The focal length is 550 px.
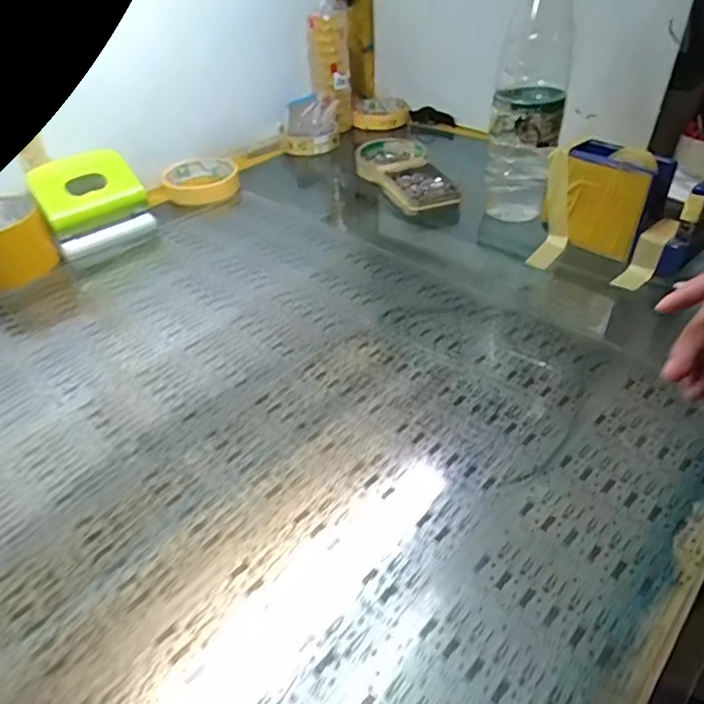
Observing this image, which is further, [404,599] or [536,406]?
[536,406]

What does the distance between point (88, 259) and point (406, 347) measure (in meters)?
0.35

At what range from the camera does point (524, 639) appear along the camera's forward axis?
24.9cm

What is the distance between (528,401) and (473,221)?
0.54 metres

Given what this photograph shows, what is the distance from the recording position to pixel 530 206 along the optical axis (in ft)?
1.86

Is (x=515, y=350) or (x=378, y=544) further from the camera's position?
(x=515, y=350)

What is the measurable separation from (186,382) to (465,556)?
0.747 ft

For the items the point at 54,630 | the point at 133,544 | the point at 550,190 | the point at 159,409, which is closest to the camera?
the point at 54,630

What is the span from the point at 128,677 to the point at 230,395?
0.592 feet

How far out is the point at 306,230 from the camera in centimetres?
56.3

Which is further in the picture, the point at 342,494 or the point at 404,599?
the point at 342,494

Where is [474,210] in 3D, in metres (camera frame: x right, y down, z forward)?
(0.186, -0.214, 0.827)

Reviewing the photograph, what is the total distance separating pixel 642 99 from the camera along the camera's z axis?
739 mm

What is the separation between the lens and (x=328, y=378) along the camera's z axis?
1.286 ft

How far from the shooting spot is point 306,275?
1.633ft

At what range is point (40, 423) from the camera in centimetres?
37.2

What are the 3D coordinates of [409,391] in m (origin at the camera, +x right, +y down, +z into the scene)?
(0.039, 0.027, 0.375)

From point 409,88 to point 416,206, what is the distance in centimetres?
44.7

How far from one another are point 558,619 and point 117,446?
27.4cm

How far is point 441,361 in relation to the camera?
39.8 centimetres

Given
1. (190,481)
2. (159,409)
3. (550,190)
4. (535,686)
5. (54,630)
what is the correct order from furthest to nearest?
(550,190)
(159,409)
(190,481)
(54,630)
(535,686)

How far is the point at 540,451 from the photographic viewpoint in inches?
12.92

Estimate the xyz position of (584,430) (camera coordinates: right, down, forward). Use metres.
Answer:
(0.145, 0.049, 0.340)
